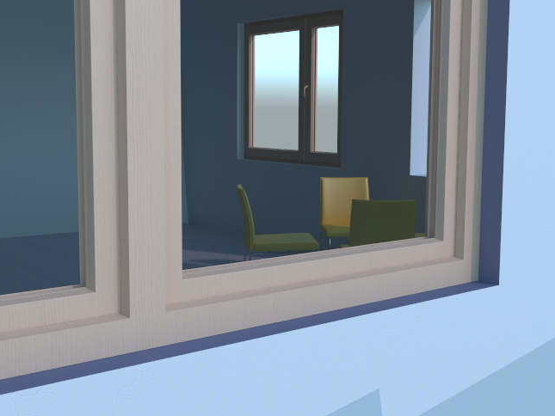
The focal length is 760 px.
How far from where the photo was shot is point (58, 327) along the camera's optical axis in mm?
1301

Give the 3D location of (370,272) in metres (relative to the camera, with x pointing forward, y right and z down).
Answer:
(1.74, 0.21, 0.15)

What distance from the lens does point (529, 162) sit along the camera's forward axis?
1.93 metres

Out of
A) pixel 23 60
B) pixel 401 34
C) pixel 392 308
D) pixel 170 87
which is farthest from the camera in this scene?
pixel 23 60

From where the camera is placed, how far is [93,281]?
1.35 meters

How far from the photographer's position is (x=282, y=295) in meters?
1.57

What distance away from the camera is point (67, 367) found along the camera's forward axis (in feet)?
4.26

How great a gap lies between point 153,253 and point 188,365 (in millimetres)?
208

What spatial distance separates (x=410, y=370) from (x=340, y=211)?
3.68 m

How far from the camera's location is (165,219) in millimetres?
1417

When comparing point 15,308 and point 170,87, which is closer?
point 15,308

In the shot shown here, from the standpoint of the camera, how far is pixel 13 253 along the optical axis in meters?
6.32

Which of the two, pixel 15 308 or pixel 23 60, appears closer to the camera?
pixel 15 308

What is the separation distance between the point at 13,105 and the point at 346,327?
6119mm

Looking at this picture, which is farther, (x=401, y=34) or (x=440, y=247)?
(x=401, y=34)

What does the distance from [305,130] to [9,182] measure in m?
2.72

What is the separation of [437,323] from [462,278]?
7.7 inches

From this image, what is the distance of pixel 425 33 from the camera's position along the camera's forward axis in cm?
543

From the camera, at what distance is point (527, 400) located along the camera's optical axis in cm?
203

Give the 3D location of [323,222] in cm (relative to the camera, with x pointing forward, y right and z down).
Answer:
(537, 32, 10)

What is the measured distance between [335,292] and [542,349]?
29.4 inches

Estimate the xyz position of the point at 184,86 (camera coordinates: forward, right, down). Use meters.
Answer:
(7.95, -0.95, -1.25)

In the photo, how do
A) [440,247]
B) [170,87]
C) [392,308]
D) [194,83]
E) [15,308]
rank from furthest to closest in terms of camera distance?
[194,83], [440,247], [392,308], [170,87], [15,308]
